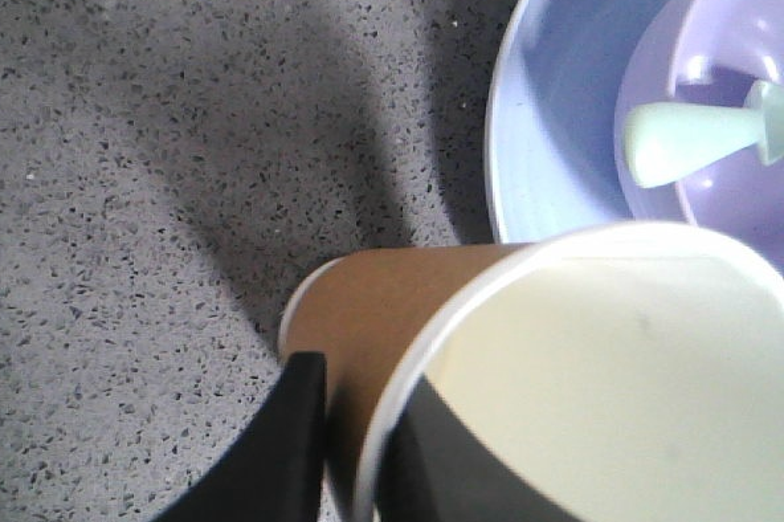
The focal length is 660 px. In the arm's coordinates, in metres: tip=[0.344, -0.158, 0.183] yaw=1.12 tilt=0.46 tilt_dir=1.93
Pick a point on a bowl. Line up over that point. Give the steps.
Bowl: at (714, 40)
Where the gripper would land: (242, 299)
Error right in the picture: about 0.178 m
Error up in the picture: about 0.096 m
Picture right, in the arm's axes = (cos(yaw), sin(yaw)) = (cos(1.12), sin(1.12)) = (0.436, 0.900)
Picture up, in the arm's axes = (-sin(yaw), cos(yaw)) = (-0.900, 0.436)
Move = error right * picture right + error up * picture up = 0.178 * (0.436, 0.900) + 0.096 * (-0.900, 0.436) = (-0.009, 0.202) m
New position = tip + move = (0.344, -0.158) + (-0.009, 0.202) = (0.335, 0.044) m
Length of the move = sqrt((-0.009)^2 + 0.202^2) = 0.202 m
Lined up to begin with (within 0.02 m)? 0.202 >= 0.02, so no
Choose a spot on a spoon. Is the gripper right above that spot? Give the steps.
Spoon: at (673, 139)
Where the gripper would land: (242, 299)
Error right in the picture: about 0.092 m
Error up in the picture: about 0.050 m
Picture right, in the arm's axes = (cos(yaw), sin(yaw)) = (cos(1.12), sin(1.12)) = (0.436, 0.900)
Picture up, in the arm's axes = (-sin(yaw), cos(yaw)) = (-0.900, 0.436)
Move = error right * picture right + error up * picture up = 0.092 * (0.436, 0.900) + 0.050 * (-0.900, 0.436) = (-0.005, 0.105) m
New position = tip + move = (0.344, -0.158) + (-0.005, 0.105) = (0.339, -0.053) m
Length of the move = sqrt((-0.005)^2 + 0.105^2) = 0.105 m
Lined up (within 0.02 m)? 0.105 >= 0.02, so no
